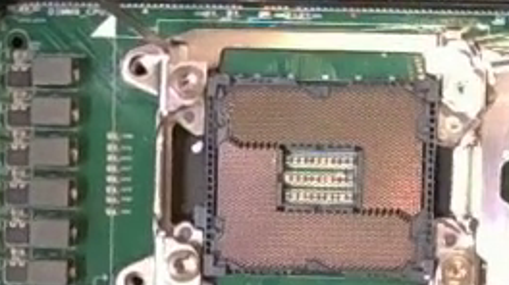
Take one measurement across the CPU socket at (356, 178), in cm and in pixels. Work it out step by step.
Actual size ≈ 8.5 cm
Opposite edges: (157, 174), (498, 182)
Size in the image = √((498 - 157)² + (182 - 174)²) = 341 px
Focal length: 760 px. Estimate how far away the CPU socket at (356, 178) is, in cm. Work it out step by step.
Depth = focal length · actual size / size in the image = 760 · 8.5 / 341 = 18.9 cm
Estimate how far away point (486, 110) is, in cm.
18.9
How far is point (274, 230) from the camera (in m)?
0.20
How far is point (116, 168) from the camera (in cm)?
19.8
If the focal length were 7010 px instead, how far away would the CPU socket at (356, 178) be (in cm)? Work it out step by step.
Depth = focal length · actual size / size in the image = 7010 · 8.5 / 341 = 174.7 cm
